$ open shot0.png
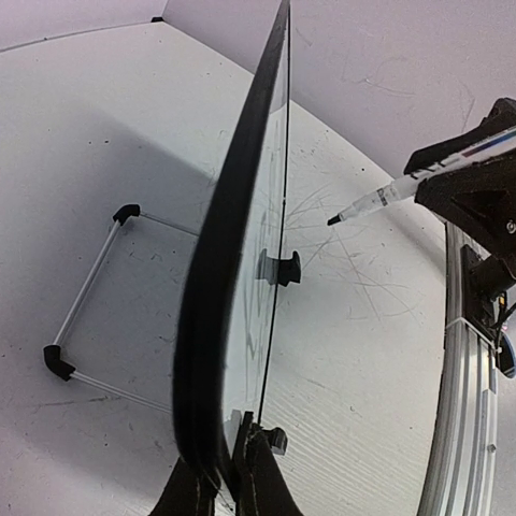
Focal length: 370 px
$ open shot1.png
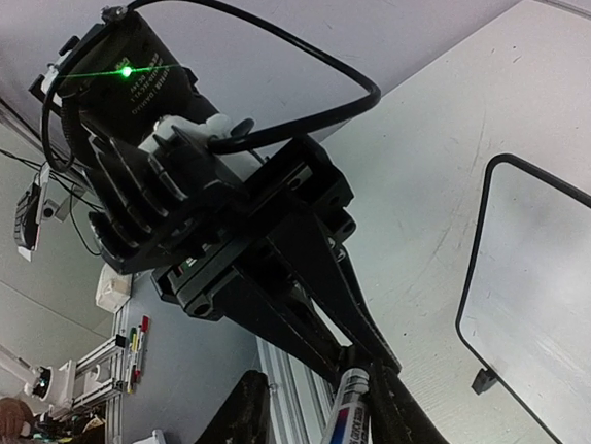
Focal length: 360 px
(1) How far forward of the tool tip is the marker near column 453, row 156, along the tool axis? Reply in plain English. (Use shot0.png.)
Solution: 3.5 in.
